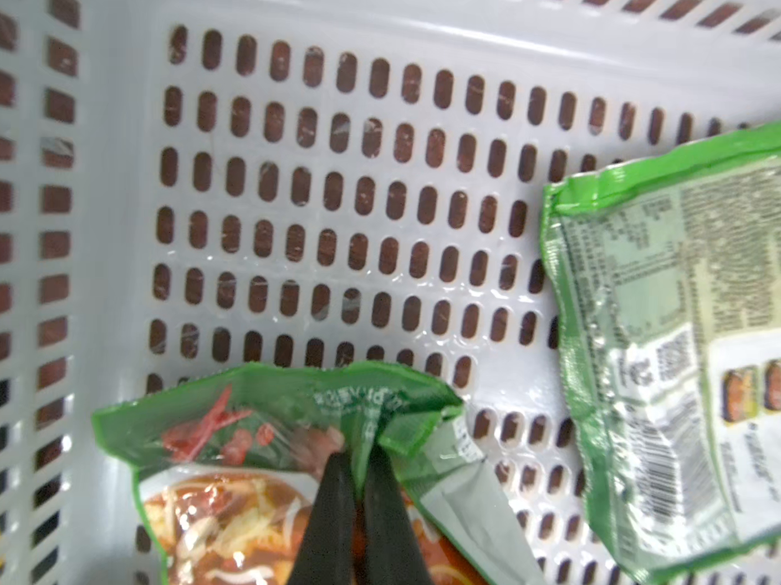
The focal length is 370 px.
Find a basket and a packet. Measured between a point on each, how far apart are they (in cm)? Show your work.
Basket: at (195, 149), depth: about 10.6 cm
Packet: at (716, 250), depth: about 11.2 cm
Difference in the image plane: about 15.7 cm
Depth difference = 11.2 - 10.6 = 0.6 cm
Straight-line distance = sqrt(difference in the image plane^2 + depth difference^2) = sqrt(15.7^2 + 0.6^2) = 15.7 cm
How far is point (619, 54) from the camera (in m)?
0.107
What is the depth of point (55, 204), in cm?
9.3
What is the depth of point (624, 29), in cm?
10.0
